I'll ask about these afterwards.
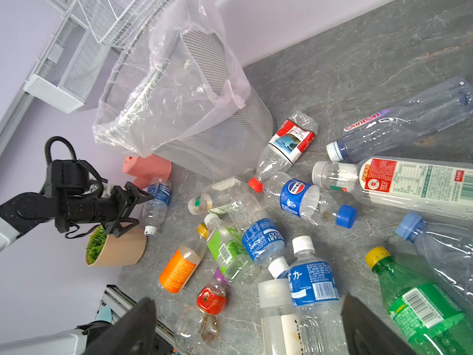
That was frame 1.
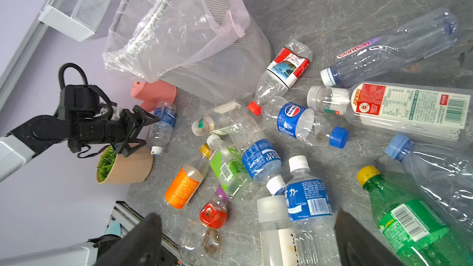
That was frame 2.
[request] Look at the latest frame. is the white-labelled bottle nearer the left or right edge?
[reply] right
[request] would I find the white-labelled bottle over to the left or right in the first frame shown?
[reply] right
